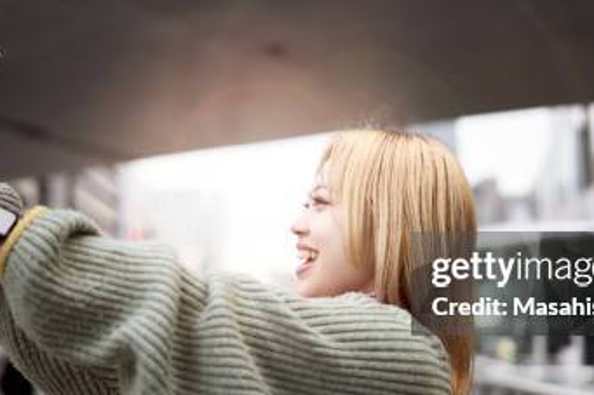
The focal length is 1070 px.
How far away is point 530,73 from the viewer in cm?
1126

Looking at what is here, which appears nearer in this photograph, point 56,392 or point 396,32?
point 56,392

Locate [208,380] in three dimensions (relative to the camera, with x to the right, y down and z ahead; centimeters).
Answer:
(-10, 20, 117)

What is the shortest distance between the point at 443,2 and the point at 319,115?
403cm

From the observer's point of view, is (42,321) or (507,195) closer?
(42,321)

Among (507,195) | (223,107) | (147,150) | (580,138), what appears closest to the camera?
(223,107)

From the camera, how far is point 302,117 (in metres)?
12.9

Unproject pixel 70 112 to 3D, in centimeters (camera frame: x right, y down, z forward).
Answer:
(-267, -101, 1266)

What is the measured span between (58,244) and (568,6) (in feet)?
27.6

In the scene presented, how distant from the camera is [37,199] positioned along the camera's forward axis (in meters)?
23.8

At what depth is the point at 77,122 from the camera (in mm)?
13253

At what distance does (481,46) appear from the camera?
33.9ft

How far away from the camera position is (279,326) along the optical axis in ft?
3.97

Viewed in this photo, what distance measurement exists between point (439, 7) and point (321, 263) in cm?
801

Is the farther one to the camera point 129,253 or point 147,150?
point 147,150

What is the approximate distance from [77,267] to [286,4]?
26.4ft

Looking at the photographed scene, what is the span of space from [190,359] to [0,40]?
30.2 feet

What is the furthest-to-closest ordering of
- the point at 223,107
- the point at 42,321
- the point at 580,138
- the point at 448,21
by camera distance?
the point at 580,138, the point at 223,107, the point at 448,21, the point at 42,321

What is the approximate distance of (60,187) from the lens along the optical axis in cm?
3787

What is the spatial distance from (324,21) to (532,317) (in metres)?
8.27

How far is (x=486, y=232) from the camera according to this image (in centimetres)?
140

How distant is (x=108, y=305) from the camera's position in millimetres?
1131

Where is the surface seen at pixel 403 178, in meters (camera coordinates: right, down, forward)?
(0.14, -0.02, 1.39)
